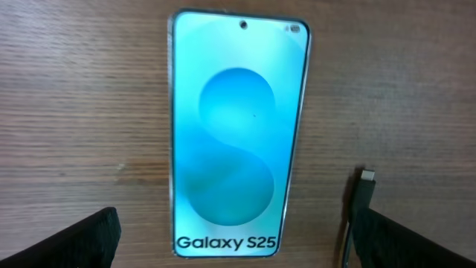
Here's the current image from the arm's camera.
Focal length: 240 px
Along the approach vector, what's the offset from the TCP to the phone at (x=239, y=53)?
2.2 inches.
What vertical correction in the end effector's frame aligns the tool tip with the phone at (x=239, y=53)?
2.2 inches up.
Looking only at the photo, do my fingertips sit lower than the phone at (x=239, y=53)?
Yes.
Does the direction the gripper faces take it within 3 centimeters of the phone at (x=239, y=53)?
no
